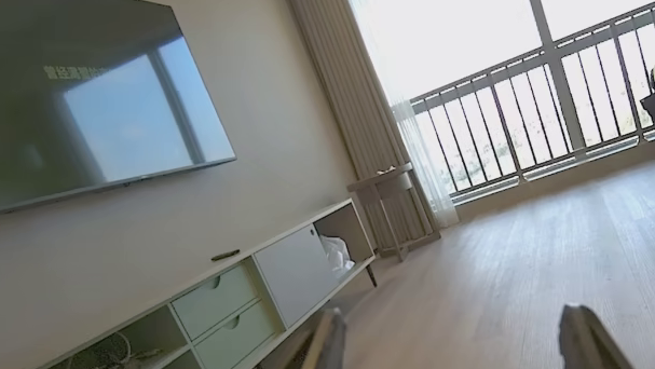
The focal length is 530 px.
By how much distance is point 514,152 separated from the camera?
353.7 cm

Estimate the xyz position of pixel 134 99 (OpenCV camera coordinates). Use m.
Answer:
(-0.711, -0.313, 2.274)

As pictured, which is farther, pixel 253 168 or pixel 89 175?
pixel 253 168

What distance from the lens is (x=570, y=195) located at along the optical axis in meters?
2.943

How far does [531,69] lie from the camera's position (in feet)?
11.254

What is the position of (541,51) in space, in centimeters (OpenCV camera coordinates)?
(138.1, -87.8, 338.4)

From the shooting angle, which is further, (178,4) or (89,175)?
(178,4)

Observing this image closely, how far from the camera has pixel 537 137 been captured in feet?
11.410

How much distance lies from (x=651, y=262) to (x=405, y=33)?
103.22 inches

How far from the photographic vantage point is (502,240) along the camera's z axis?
2606mm

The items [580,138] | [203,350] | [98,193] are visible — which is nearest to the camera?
[203,350]

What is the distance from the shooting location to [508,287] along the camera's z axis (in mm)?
1914

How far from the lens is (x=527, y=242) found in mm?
2373

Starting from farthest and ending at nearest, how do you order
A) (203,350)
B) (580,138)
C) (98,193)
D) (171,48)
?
(580,138), (171,48), (98,193), (203,350)

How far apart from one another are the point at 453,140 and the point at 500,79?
0.524 metres

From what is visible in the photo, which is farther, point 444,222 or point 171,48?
point 444,222

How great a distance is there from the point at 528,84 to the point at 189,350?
2.746 m

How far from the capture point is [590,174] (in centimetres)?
321.1

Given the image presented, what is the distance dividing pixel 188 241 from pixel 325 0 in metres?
2.090

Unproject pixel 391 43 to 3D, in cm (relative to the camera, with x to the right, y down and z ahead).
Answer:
(45.0, -97.1, 381.3)

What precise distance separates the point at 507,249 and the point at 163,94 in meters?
1.627

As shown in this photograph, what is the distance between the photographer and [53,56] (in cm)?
204.8

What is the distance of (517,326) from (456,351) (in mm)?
203
